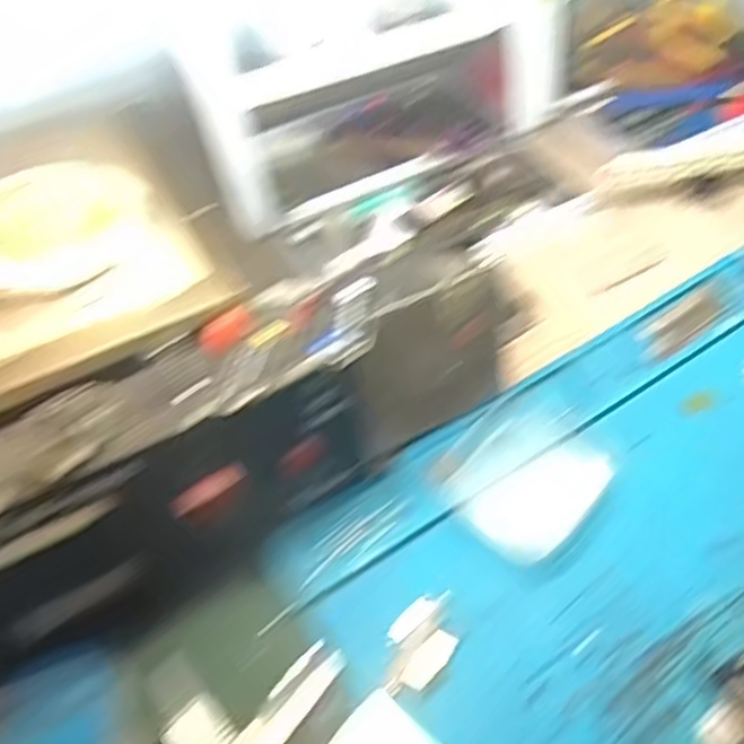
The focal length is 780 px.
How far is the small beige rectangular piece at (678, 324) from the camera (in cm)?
41.5
